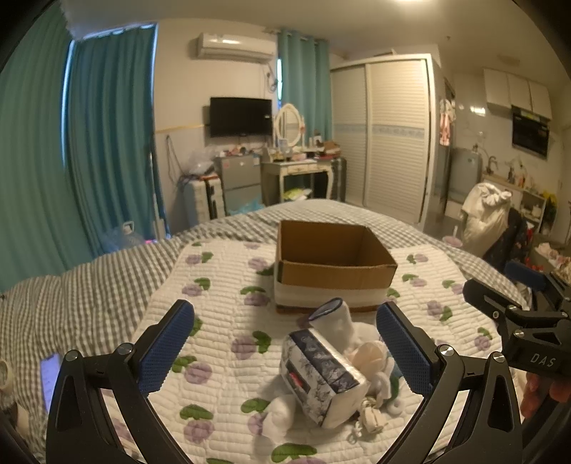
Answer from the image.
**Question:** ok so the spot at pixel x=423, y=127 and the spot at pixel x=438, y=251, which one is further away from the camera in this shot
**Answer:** spot at pixel x=423, y=127

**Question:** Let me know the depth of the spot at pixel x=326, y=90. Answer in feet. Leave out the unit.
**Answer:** 8.1

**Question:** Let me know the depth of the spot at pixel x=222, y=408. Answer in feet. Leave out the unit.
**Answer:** 0.8

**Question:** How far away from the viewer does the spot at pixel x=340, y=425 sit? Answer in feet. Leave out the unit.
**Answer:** 0.6

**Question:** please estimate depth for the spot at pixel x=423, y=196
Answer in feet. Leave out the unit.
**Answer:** 6.7

